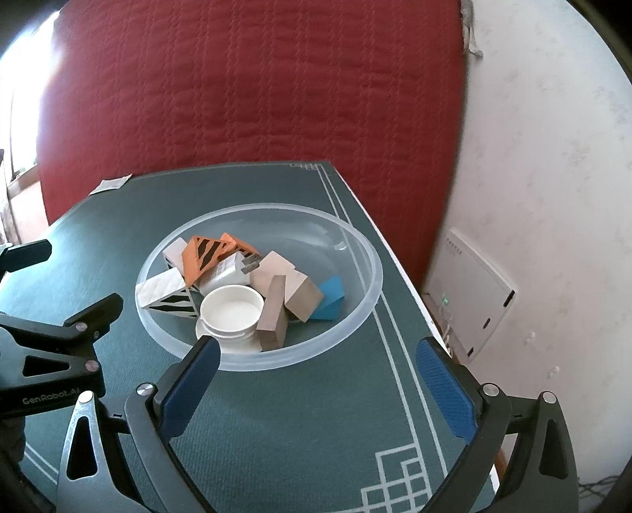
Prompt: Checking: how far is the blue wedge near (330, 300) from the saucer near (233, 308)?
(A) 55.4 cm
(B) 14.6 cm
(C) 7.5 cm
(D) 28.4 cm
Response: C

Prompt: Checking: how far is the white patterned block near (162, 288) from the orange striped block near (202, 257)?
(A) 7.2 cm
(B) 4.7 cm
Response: B

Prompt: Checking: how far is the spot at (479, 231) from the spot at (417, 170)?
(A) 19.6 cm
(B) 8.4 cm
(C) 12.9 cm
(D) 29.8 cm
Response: D

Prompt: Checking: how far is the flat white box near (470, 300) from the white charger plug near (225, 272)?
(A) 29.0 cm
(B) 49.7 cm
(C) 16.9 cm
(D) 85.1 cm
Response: D

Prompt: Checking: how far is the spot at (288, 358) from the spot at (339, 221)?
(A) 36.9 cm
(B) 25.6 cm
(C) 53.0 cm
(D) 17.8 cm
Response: D

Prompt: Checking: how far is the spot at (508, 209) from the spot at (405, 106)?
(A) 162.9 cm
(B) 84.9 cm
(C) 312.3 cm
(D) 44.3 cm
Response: D

